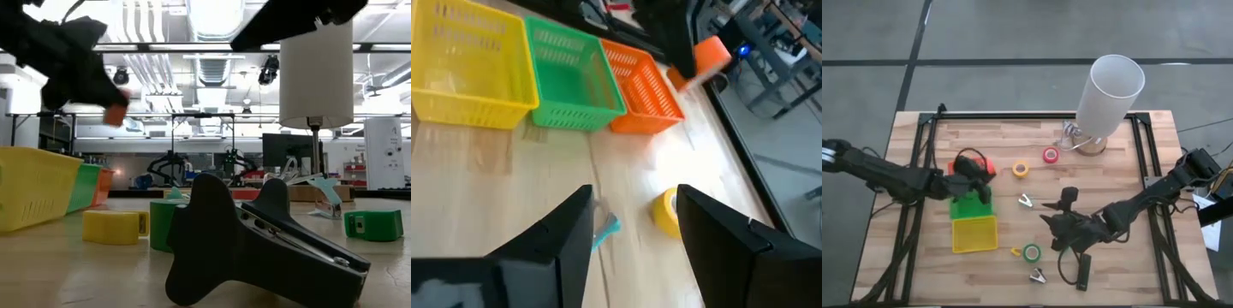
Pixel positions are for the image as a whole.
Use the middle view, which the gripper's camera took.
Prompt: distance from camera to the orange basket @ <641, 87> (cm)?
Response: 48.3 centimeters

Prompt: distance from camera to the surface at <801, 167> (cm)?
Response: 293.4 centimeters

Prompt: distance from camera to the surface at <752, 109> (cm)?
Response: 313.8 centimeters

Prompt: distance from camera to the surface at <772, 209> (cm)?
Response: 50.0 centimeters

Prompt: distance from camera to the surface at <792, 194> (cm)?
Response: 250.4 centimeters

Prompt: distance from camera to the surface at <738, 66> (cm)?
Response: 349.3 centimeters

